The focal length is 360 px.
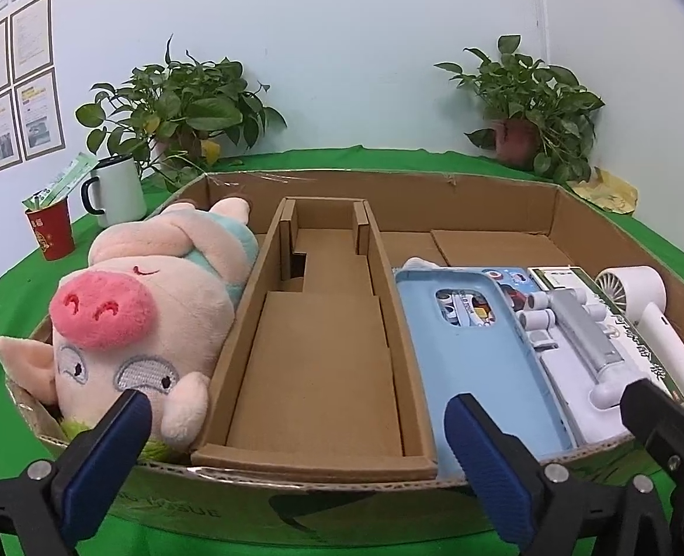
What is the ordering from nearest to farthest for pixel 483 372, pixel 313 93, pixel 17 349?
pixel 17 349
pixel 483 372
pixel 313 93

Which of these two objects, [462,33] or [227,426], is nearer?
[227,426]

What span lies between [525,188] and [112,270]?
394 mm

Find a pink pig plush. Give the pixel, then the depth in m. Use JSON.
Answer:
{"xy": [131, 307], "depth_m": 0.099}

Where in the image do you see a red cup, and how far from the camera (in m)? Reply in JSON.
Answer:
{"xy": [52, 231], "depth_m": 0.339}

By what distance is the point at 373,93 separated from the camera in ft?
2.769

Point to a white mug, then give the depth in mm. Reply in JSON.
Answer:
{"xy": [117, 190], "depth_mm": 416}

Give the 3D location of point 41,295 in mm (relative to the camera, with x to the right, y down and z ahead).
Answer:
(-310, 17, 275)

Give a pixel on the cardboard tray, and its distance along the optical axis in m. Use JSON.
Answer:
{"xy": [295, 494], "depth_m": 0.081}

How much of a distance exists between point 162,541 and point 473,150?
1.052 m

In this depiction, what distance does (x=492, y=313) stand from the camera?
19.6 cm

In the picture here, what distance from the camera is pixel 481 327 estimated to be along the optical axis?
0.608 ft

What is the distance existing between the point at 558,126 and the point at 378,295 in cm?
72.8

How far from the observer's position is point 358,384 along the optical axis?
141 millimetres

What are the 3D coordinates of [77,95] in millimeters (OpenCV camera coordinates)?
(-768, -564, 745)

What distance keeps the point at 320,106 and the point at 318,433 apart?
0.892 meters

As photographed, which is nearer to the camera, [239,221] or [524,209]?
[239,221]

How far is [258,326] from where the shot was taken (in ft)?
0.555

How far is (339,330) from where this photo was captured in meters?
0.171

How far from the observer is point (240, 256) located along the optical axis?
172 millimetres

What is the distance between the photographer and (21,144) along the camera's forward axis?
78.2 centimetres
